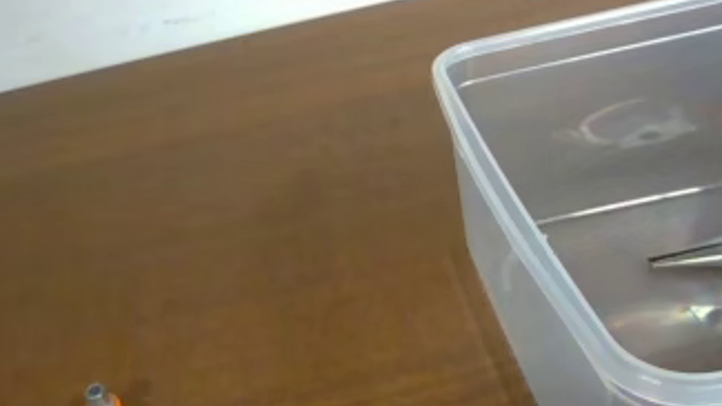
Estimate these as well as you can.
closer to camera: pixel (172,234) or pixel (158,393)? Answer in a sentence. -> Of the two, pixel (172,234) and pixel (158,393), the one nearest the camera is pixel (158,393).
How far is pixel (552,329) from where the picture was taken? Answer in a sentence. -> The range from the camera to pixel (552,329) is 213 mm.
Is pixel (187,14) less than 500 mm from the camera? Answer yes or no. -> no
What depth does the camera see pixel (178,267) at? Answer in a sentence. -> Pixel (178,267) has a depth from the camera of 379 mm.
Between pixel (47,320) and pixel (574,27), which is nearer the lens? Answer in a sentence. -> Between pixel (574,27) and pixel (47,320), the one more in the foreground is pixel (574,27).
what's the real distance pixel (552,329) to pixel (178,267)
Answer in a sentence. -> The vector from pixel (552,329) to pixel (178,267) has a length of 226 mm.
